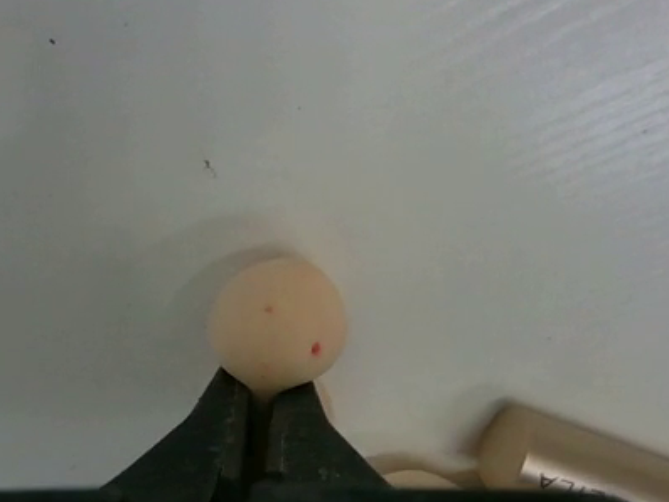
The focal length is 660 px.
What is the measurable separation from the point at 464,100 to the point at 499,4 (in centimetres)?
1.8

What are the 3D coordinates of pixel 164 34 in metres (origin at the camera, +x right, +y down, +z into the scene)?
(-0.031, -0.040, 0.122)

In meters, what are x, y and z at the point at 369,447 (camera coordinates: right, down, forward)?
(0.009, 0.051, 0.170)

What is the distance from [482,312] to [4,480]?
134 millimetres

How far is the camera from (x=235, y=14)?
4.78 inches

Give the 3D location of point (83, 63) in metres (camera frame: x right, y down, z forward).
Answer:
(-0.047, -0.035, 0.124)

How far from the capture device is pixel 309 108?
0.130m

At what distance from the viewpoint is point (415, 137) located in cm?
13.3

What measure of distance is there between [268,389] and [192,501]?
0.055 metres

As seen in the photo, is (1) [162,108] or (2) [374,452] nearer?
(1) [162,108]

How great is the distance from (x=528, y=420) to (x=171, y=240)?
0.308ft

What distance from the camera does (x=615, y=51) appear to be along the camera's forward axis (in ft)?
0.418

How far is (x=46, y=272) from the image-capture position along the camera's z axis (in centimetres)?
14.3

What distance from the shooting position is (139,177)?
0.441 feet

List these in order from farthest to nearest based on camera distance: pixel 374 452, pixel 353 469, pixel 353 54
pixel 374 452 → pixel 353 54 → pixel 353 469

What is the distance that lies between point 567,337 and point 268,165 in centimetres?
8.1

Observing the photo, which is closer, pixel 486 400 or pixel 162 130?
pixel 162 130

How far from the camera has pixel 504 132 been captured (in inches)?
5.26

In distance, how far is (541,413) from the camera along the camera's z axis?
16.5 centimetres

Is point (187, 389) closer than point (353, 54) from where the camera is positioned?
No

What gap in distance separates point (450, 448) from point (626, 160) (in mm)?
83

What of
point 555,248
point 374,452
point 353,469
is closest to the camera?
point 353,469

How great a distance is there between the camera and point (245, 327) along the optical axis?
131 mm
